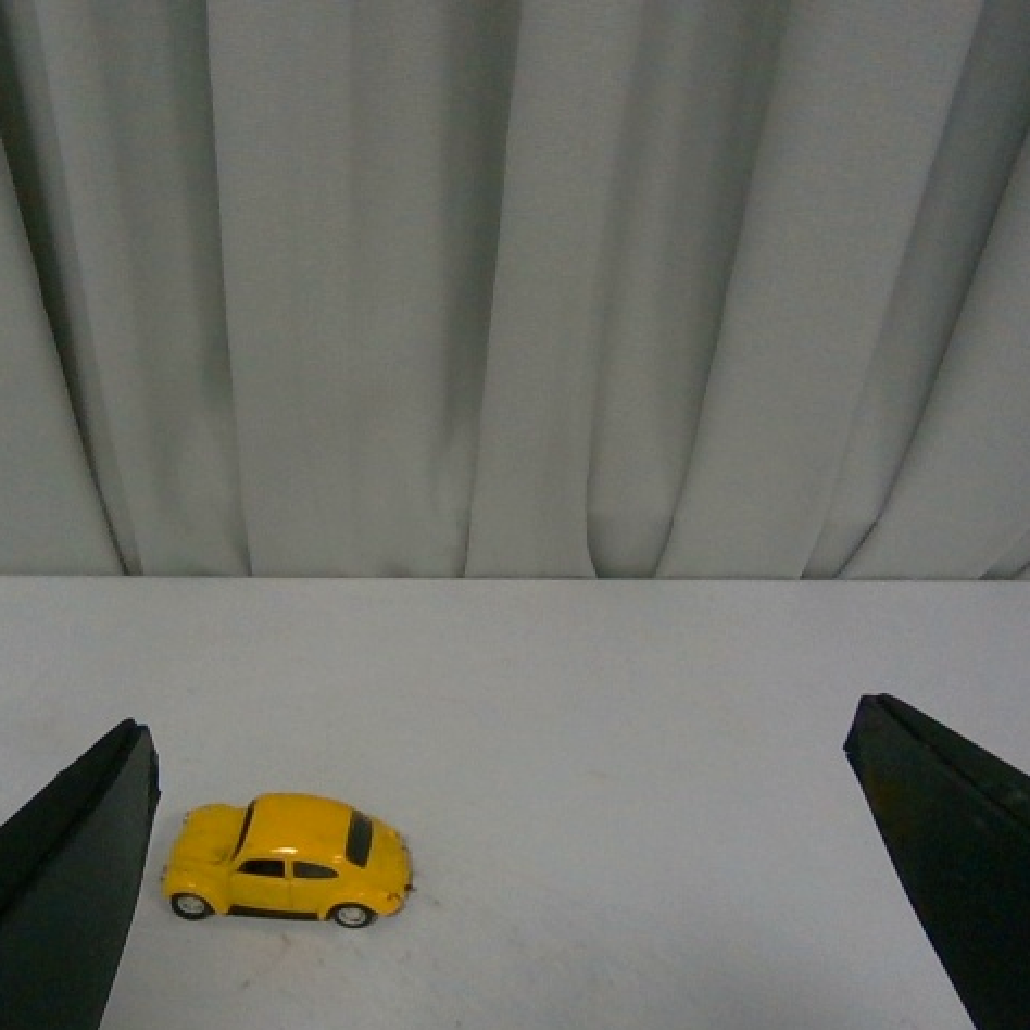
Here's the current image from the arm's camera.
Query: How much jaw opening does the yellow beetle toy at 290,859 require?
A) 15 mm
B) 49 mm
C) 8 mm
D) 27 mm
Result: B
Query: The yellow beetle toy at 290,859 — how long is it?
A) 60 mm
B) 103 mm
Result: B
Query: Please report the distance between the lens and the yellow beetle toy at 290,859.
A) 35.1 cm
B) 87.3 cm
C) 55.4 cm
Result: A
